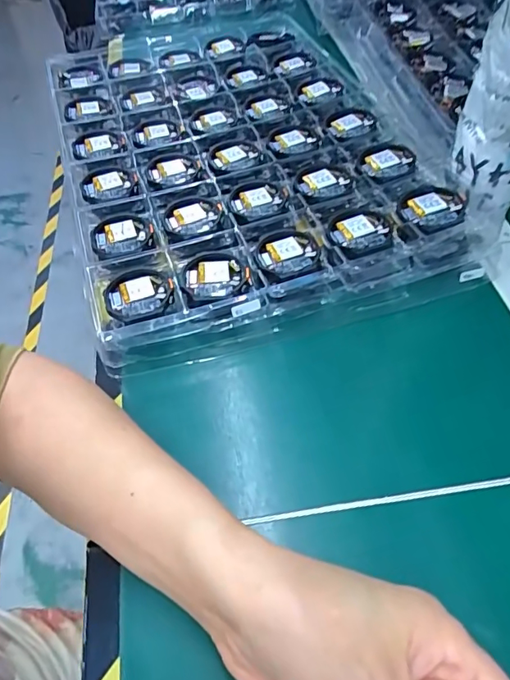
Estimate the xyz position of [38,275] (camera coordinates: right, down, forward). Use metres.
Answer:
(-0.725, -0.218, 1.583)

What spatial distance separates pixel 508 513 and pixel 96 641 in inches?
8.91

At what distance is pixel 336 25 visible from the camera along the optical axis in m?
0.644

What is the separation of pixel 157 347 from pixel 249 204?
15.2 centimetres

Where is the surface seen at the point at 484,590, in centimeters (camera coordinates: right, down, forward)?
(11.5, 12.6, 25.1)

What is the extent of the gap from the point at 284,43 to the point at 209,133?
203 mm

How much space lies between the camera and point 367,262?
13.61 inches

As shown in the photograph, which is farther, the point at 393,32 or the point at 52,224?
the point at 52,224

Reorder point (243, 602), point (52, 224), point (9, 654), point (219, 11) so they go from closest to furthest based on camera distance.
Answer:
point (243, 602), point (9, 654), point (219, 11), point (52, 224)

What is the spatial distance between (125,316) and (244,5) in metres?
0.649

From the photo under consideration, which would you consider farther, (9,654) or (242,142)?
(242,142)

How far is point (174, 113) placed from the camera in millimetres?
516

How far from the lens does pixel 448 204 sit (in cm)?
37.7

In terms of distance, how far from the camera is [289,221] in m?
0.392

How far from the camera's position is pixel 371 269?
346mm

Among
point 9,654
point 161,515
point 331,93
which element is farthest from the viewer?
point 331,93

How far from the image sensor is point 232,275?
0.348m

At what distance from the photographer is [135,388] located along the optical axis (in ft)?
1.117

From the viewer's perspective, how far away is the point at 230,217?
0.385 metres

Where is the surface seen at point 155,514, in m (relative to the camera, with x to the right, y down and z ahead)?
(-0.043, 0.076, 0.207)

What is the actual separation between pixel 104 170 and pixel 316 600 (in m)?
0.401

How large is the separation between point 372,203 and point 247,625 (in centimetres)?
31.8

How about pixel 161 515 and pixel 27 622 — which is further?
pixel 27 622
